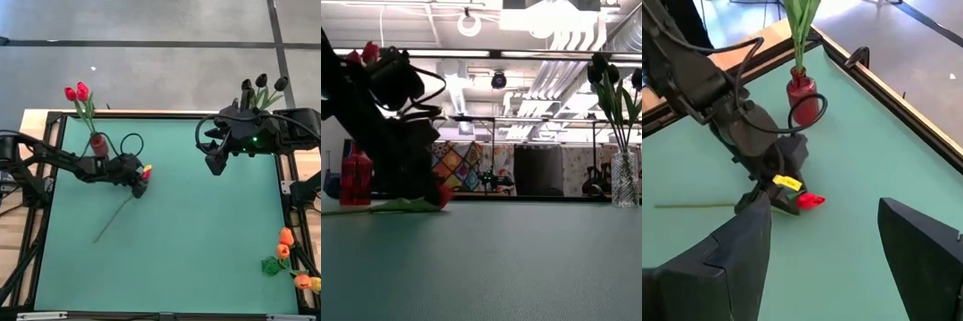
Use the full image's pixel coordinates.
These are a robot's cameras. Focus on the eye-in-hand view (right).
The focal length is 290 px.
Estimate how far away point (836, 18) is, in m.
2.280
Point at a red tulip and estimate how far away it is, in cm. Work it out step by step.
Position in the image: (810, 201)
Endpoints: (795, 201), (824, 201)
Apparent span = 824 − 795 = 29 px
Real span ≈ 5.0 cm
Depth = focal length × real span ÷ apparent span = 290 × 5.0 ÷ 29 = 50.0 cm
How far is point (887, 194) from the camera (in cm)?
52.2
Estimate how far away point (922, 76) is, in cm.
183.6
